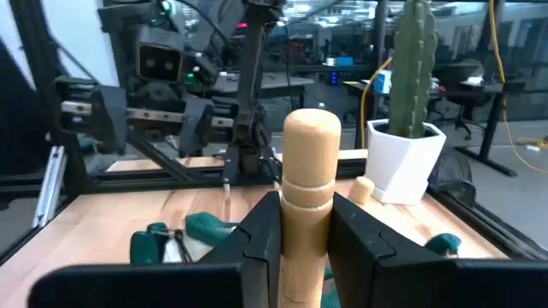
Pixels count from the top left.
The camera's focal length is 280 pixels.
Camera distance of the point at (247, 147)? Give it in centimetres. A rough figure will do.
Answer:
That's 60 centimetres.
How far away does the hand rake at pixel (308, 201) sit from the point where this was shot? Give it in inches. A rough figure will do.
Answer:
Maybe 3 inches.
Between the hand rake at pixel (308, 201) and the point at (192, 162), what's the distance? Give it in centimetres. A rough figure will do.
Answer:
67 centimetres or so.
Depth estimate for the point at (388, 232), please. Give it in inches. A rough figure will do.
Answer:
It's about 3 inches away.
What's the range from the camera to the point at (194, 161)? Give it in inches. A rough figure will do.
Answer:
29 inches from the camera.
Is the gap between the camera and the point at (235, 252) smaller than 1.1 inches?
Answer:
No
